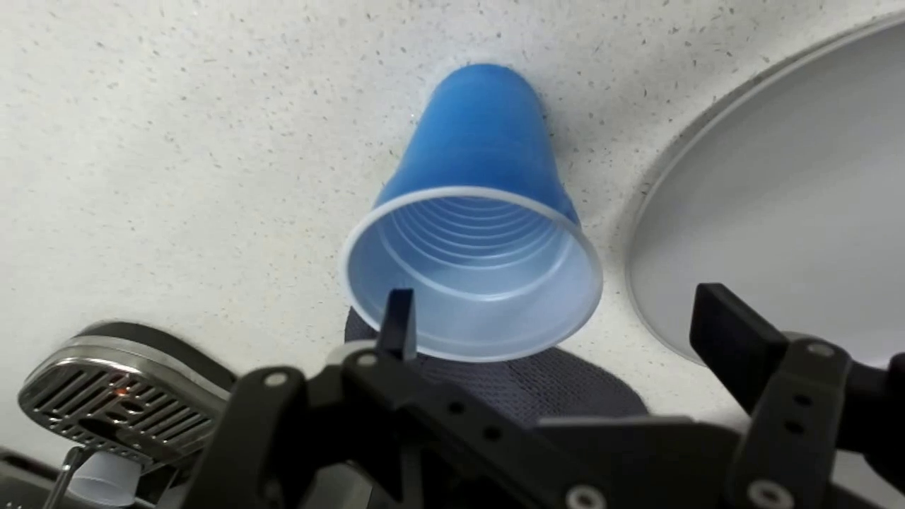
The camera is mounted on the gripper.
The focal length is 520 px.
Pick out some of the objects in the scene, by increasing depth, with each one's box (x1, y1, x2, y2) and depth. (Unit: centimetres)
1. blue plastic cup: [340, 64, 602, 362], 24.7 cm
2. gray round plate: [626, 19, 905, 364], 28.1 cm
3. dark gray cloth: [344, 310, 648, 427], 38.3 cm
4. white plastic cup: [68, 452, 141, 507], 55.3 cm

